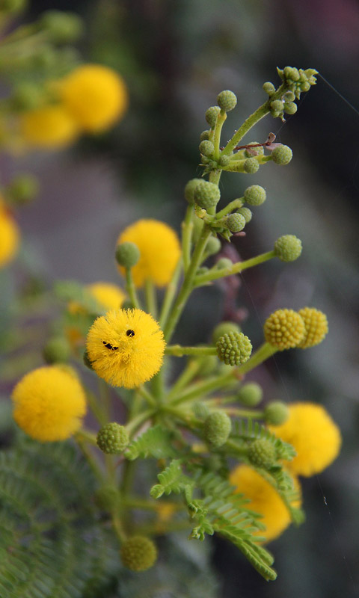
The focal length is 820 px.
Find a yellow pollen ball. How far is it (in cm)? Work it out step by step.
Location: (49, 404)
Edge pixels: (45, 442), (51, 366)
Apparent span = sqrt((51 - 45)**2 + (442 - 366)**2) = 76 px
Physical span ~ 1.3 cm
Distance from the camera = focal length * physical span / apparent span = 820 * 1.3 / 76 = 14.0 cm
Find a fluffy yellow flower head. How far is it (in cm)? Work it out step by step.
Location: (126, 347)
Edge pixels: (106, 314), (146, 380)
Apparent span = sqrt((146 - 106)**2 + (380 - 314)**2) = 77 px
Physical span ~ 1.1 cm
Distance from the camera = focal length * physical span / apparent span = 820 * 1.1 / 77 = 11.7 cm
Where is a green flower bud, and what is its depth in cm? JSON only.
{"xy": [234, 348], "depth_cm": 12.5}
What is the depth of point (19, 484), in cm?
15.2
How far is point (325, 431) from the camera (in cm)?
15.2
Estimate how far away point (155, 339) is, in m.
0.121
